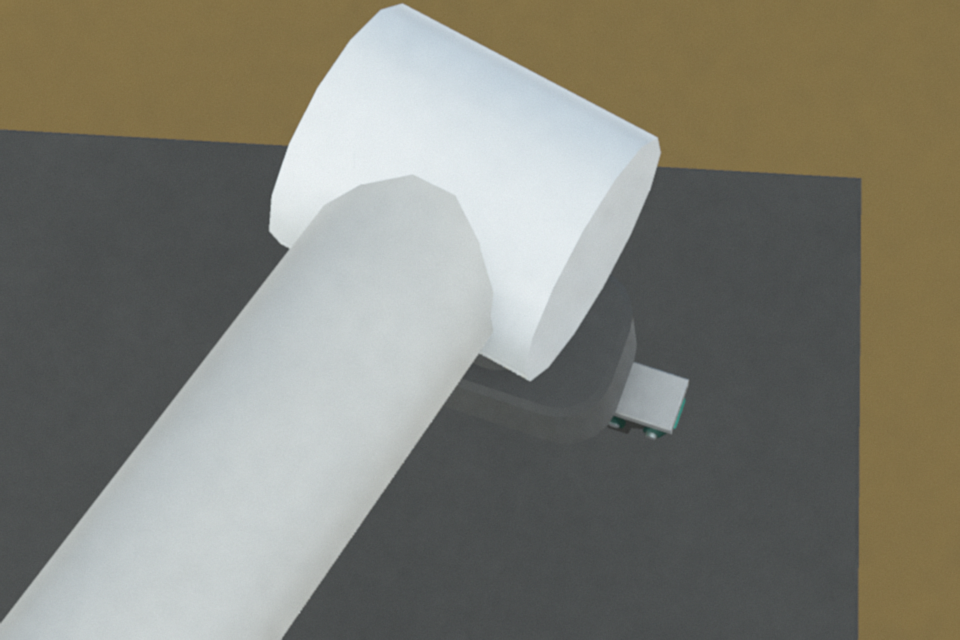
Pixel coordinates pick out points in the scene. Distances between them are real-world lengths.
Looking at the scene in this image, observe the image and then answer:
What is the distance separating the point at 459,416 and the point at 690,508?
0.350 ft

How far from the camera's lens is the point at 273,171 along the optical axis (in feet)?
3.852

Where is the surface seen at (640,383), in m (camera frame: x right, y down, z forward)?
(0.060, 0.024, 0.987)

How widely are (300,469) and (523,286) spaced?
0.317ft

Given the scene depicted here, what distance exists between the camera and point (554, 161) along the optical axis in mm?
778

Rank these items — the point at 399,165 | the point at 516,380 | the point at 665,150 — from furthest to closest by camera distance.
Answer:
the point at 665,150 > the point at 516,380 > the point at 399,165

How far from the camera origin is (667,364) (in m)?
1.140

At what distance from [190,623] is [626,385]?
328mm

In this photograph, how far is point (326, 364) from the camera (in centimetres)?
73.9

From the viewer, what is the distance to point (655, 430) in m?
1.007

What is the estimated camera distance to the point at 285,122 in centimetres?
199.5

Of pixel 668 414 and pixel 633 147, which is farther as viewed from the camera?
pixel 668 414

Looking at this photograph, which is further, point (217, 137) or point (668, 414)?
point (217, 137)

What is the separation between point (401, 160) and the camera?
782 millimetres

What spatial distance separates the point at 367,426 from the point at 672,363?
41.6cm

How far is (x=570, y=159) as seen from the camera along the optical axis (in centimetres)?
77.9

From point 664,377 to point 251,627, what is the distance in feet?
1.036

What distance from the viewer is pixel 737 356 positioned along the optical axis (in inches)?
44.93

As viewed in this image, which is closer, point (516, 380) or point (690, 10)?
point (516, 380)

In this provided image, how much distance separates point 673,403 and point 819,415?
16.5cm

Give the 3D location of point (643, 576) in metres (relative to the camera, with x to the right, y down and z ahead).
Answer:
(0.069, 0.108, 1.104)

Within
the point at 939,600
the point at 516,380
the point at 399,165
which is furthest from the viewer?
the point at 939,600

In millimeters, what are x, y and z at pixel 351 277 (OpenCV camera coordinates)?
(-37, -12, 757)
